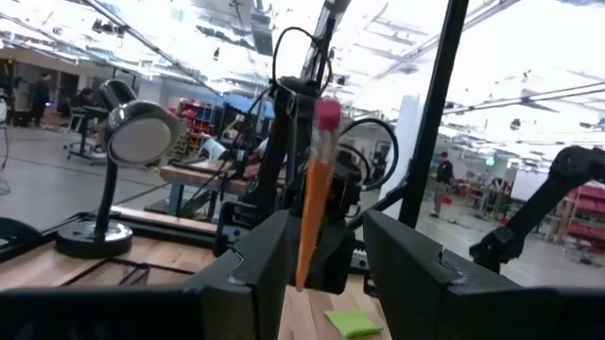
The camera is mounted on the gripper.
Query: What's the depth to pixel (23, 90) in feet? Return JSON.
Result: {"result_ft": 17}
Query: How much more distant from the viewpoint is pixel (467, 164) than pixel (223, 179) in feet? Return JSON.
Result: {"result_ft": 10}
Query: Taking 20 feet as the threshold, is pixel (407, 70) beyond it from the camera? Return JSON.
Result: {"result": false}
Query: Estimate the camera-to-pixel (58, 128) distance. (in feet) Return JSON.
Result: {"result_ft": 17}
